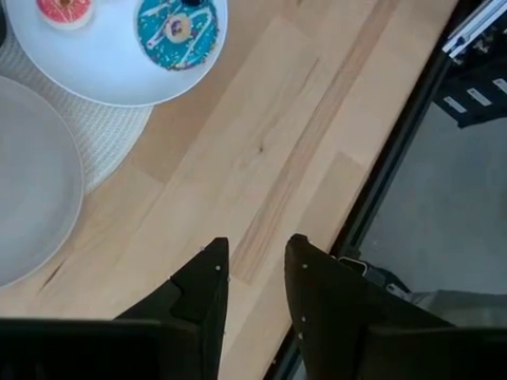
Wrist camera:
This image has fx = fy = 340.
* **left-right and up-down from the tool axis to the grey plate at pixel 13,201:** Left 19 cm / down 5 cm
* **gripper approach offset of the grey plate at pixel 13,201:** 18 cm
